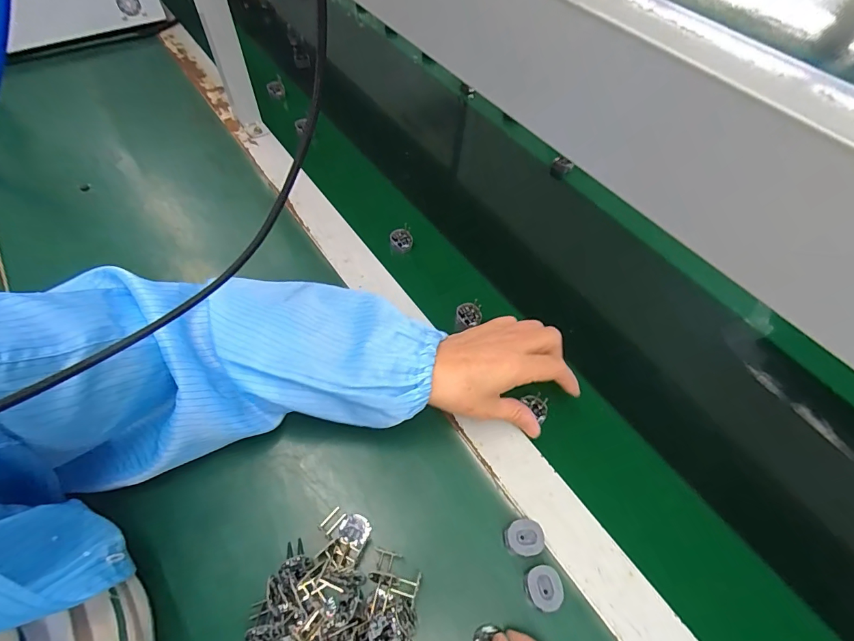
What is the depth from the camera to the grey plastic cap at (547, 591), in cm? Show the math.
Edges: (545, 564), (545, 612)
Physical size across the line of sight: about 3.6 cm
Apparent size = 612 - 564 = 48 px
Focal length: about 410 px
Depth = focal length * physical size / apparent size = 410 * 3.6 / 48 = 30.8 cm
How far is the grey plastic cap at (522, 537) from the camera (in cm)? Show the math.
Edges: (504, 537), (544, 537)
Physical size across the line of sight: about 3.2 cm
Apparent size = 544 - 504 = 40 px
Depth = focal length * physical size / apparent size = 410 * 3.2 / 40 = 32.8 cm
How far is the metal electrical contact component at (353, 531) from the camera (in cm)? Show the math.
Edges: (342, 520), (368, 537)
Physical size across the line of sight: about 2.5 cm
Apparent size = sqrt((368 - 342)^2 + (537 - 520)^2) = 31 px
Depth = focal length * physical size / apparent size = 410 * 2.5 / 31 = 33.1 cm
